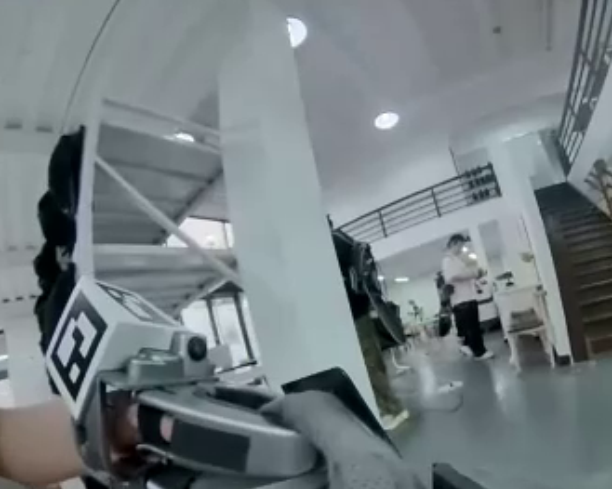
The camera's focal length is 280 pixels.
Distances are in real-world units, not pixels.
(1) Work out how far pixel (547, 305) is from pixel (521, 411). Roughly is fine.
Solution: About 1076 mm
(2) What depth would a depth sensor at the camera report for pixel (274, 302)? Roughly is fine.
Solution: About 821 mm
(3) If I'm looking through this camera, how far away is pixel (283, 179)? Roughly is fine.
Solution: About 932 mm
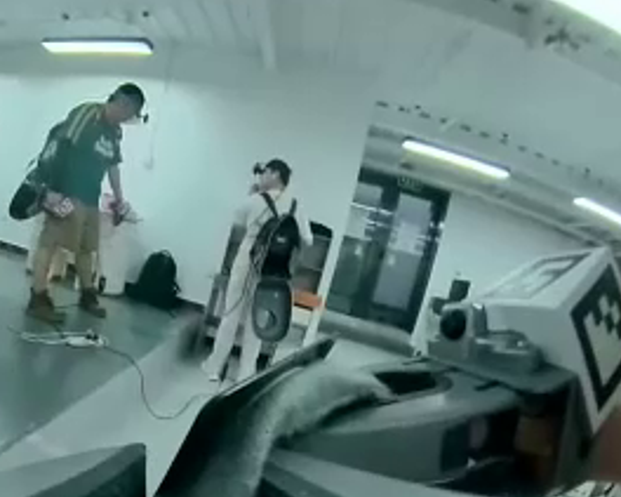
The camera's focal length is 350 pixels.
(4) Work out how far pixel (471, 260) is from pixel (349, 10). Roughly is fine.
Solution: About 4571 mm
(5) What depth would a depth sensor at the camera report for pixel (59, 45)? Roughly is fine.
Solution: About 2518 mm
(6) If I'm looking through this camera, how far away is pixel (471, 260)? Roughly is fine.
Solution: About 5973 mm
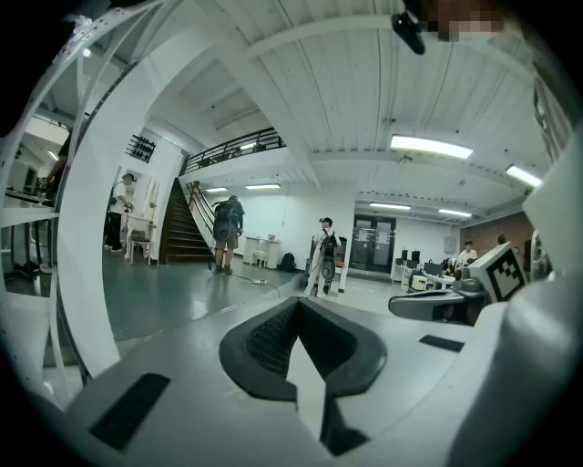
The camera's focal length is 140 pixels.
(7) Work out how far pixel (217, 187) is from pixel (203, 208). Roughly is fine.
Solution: About 1437 mm
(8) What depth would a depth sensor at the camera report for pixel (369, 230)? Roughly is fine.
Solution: About 5451 mm
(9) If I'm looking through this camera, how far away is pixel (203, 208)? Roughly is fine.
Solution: About 3690 mm
